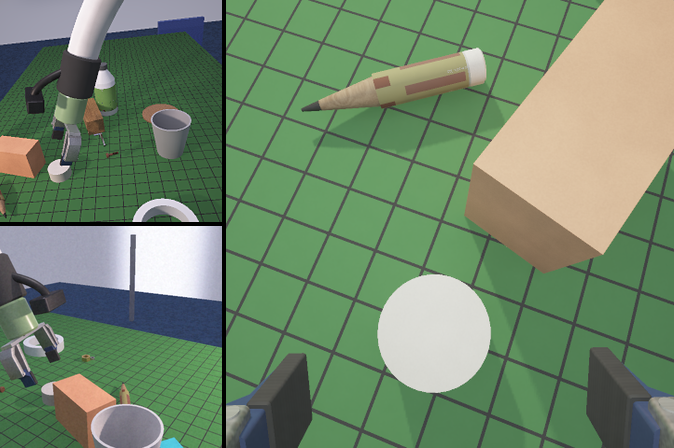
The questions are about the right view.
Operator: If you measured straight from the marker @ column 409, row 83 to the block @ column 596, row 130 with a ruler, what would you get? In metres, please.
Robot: Straight line: 0.10 metres.
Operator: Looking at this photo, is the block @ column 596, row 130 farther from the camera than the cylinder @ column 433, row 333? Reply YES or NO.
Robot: NO.
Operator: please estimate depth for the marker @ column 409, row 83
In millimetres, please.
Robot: Maybe 176 millimetres.
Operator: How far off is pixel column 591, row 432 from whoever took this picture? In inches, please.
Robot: It's roughly 6 inches from the lens.
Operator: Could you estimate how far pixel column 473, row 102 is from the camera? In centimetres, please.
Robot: It's roughly 19 centimetres from the lens.
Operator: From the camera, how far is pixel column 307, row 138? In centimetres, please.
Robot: Close to 19 centimetres.
